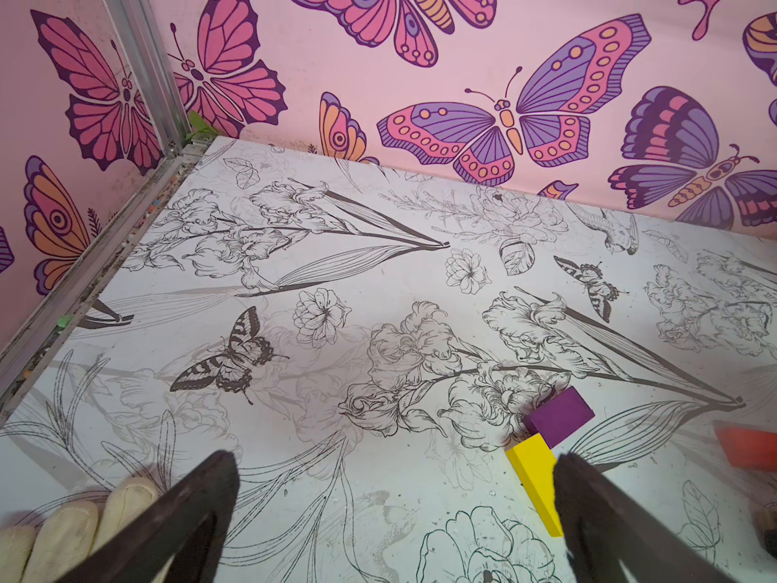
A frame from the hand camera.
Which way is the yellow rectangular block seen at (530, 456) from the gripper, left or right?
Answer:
right
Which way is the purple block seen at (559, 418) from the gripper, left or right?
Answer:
right
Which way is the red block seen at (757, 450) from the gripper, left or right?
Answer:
right
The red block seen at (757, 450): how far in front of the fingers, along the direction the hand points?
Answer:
0.139 metres
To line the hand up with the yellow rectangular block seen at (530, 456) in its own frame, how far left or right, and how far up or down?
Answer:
right 0.107 metres, then down 0.145 metres
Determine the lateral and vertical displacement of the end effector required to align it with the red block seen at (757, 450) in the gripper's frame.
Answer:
right 0.328 metres, then down 0.171 metres
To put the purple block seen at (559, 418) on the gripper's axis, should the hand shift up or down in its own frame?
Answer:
down
